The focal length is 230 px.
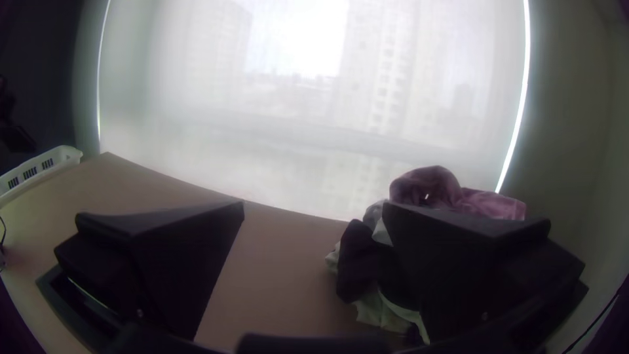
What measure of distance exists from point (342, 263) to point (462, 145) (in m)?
0.53

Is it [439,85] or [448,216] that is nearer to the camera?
[448,216]

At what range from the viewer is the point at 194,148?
733mm

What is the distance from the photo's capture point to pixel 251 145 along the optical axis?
0.70 metres

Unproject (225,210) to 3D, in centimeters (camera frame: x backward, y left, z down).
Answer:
(-8.7, 3.8, 2.5)

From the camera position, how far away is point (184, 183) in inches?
23.24

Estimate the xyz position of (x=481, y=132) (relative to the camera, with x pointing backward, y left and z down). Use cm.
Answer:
(-56.6, -52.2, -5.7)

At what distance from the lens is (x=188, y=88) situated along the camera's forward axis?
2.218 feet

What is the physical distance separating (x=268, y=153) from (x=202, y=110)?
0.28 m

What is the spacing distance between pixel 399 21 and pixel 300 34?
0.937 feet

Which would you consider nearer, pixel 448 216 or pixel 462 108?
pixel 448 216

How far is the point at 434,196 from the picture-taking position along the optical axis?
1.030ft

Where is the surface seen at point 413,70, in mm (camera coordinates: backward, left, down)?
(-562, -277, -224)

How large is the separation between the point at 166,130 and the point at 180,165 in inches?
5.88

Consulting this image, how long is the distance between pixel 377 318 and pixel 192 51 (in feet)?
2.86

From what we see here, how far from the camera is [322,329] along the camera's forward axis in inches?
10.14

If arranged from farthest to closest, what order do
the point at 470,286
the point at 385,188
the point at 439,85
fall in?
the point at 385,188 → the point at 439,85 → the point at 470,286

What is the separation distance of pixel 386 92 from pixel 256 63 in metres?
0.39

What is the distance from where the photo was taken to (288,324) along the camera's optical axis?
0.26m

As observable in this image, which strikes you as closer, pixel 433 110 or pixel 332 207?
pixel 433 110

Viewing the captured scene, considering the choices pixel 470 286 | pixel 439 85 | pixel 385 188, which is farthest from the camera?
pixel 385 188

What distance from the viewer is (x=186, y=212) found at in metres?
0.07

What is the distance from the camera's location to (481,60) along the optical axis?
0.51 metres
